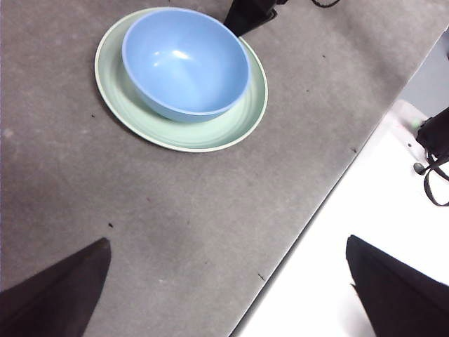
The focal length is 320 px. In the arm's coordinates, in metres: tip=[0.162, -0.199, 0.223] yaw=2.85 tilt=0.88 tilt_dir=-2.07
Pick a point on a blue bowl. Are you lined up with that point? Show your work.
Blue bowl: at (184, 63)
Where the gripper would land if lowered vertically: (179, 301)
Gap right in the image ≈ -0.015 m
Gap up in the image ≈ 0.273 m
Image right, in the arm's axes = (cos(yaw), sin(yaw)) = (cos(2.85), sin(2.85)) = (-0.958, 0.287)
Image up, in the arm's axes = (-sin(yaw), cos(yaw)) = (-0.287, -0.958)
Move = gap right × image right + gap up × image up = -0.015 × (-0.958, 0.287) + 0.273 × (-0.287, -0.958) = (-0.064, -0.266) m
Goal = tip + move = (0.162, -0.199) + (-0.064, -0.266) = (0.098, -0.465) m
Distance to move = √((-0.064)² + (-0.266)²) = 0.274 m
Lined up (within 0.02 m)? 0.274 ≥ 0.02, so no
